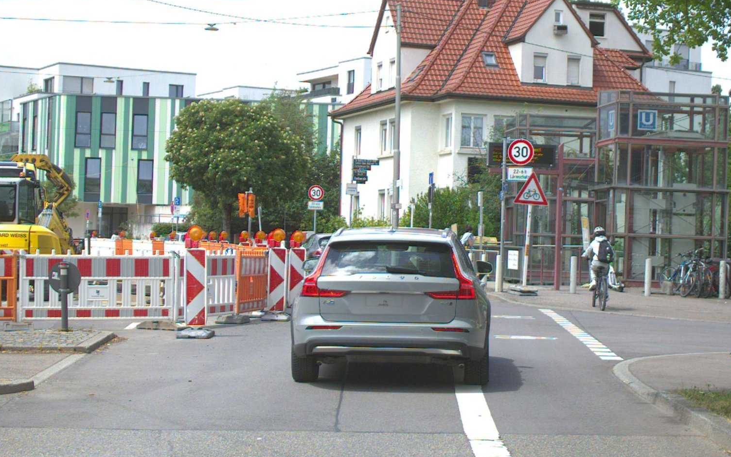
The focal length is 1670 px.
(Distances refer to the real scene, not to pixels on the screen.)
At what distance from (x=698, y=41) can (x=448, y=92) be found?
5687 cm

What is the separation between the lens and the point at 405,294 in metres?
14.5

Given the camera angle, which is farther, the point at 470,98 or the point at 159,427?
the point at 470,98

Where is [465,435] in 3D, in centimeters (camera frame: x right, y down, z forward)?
(72, 149, 1208)

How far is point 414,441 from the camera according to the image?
11.7 m

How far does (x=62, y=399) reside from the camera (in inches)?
556

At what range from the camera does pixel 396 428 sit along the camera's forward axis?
40.5 feet

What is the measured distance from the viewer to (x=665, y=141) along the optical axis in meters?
42.0

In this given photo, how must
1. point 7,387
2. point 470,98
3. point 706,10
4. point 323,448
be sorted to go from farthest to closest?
1. point 470,98
2. point 706,10
3. point 7,387
4. point 323,448

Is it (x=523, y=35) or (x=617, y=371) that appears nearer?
(x=617, y=371)

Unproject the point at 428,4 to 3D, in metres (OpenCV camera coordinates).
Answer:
(2.89, -10.27, 77.25)

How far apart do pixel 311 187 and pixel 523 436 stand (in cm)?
6327

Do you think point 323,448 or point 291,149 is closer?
point 323,448

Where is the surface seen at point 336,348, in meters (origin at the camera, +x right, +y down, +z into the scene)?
(-0.25, 1.05, 14.57)

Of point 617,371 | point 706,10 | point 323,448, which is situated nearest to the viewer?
point 323,448

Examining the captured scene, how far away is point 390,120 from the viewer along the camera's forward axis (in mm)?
77101

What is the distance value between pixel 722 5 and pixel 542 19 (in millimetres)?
58935

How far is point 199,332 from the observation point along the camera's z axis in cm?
2173

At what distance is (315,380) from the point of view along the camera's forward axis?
1532cm

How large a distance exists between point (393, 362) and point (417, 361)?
0.30m

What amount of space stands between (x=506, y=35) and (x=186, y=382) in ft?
196

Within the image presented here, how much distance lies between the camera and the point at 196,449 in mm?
11070

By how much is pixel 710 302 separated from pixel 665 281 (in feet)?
7.48
